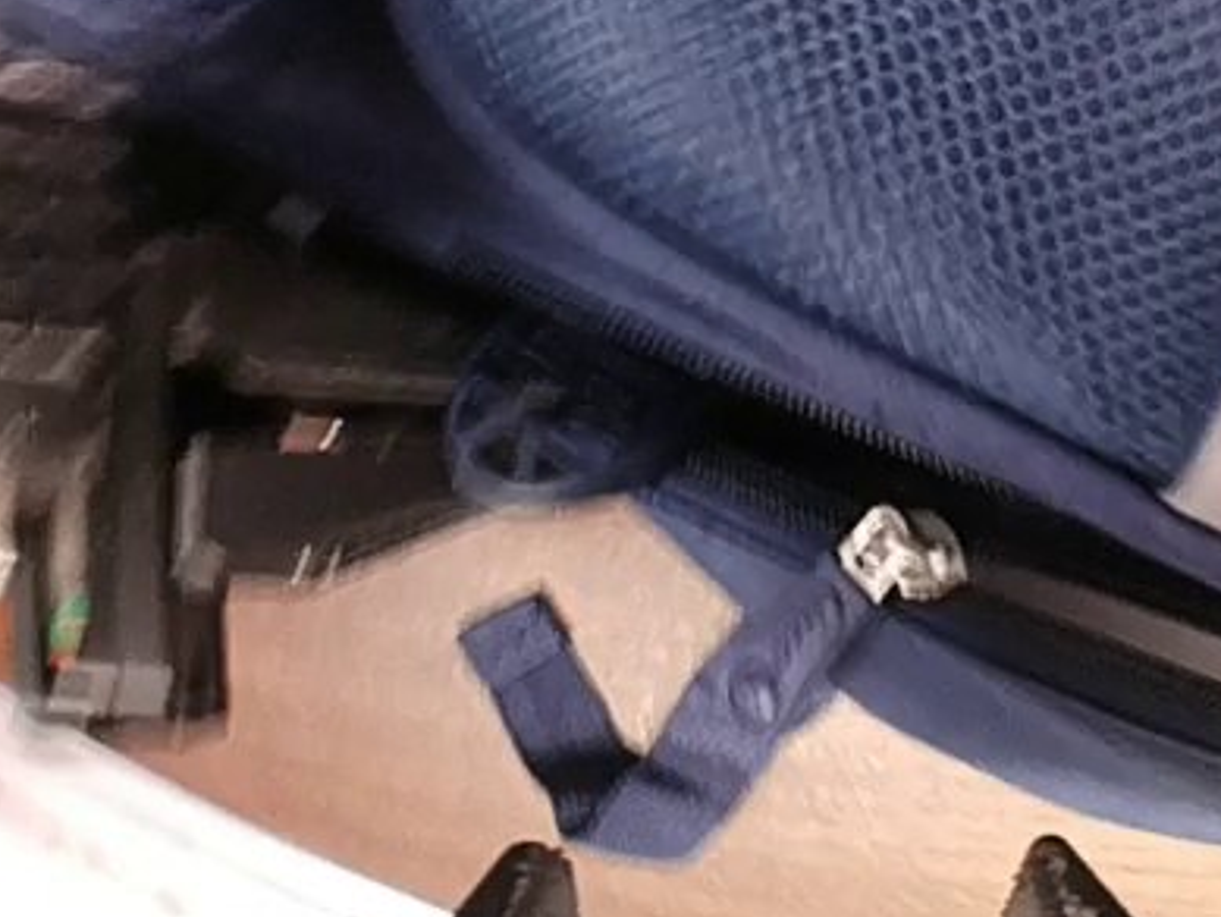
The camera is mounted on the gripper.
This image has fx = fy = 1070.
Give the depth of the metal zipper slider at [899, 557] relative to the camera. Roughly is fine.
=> 5 in.
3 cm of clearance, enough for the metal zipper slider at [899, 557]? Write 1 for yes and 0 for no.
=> 1
